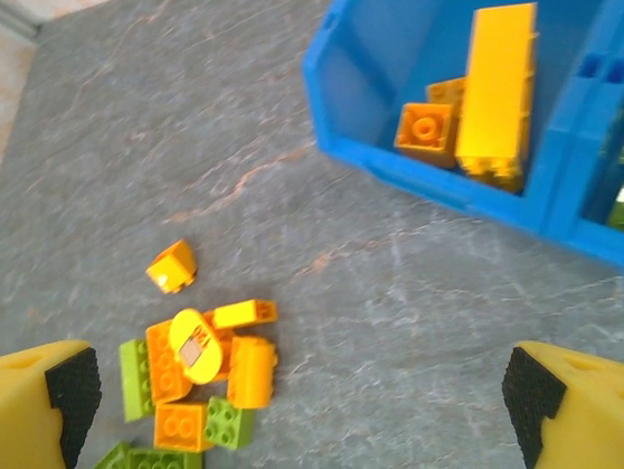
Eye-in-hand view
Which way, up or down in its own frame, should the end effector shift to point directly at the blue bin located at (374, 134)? Down
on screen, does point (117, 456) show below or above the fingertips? Below
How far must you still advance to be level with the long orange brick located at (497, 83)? Around 7.3 inches
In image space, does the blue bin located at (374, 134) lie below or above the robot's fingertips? Above
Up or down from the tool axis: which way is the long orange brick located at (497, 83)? Up
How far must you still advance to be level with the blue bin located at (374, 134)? Around 10.2 inches
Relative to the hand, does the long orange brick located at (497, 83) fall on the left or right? Right
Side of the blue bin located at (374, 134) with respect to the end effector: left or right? Right
